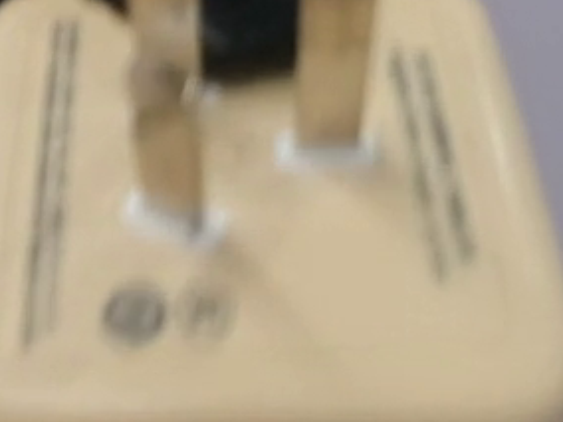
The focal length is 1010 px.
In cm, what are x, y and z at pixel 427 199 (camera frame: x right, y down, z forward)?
(1.2, -0.1, 8.6)

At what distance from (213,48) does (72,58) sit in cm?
1.5

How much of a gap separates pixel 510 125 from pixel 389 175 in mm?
13

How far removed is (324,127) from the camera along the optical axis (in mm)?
88

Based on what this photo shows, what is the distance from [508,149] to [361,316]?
0.022m

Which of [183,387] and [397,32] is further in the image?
[397,32]

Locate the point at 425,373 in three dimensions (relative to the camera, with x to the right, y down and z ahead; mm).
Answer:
(11, 12, 76)

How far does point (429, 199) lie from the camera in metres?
0.086

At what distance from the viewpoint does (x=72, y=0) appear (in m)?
0.100

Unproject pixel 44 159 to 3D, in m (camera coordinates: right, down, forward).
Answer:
(-0.021, -0.005, 0.087)

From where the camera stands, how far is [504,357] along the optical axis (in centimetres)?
7.7

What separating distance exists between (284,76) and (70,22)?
0.023m

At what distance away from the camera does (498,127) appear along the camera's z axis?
0.298 feet

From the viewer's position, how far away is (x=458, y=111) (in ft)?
0.302

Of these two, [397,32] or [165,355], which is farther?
[397,32]

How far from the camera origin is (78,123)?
9.0cm

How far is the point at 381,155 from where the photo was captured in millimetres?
89

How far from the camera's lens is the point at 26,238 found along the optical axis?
0.270ft

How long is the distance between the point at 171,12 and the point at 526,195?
3.5cm
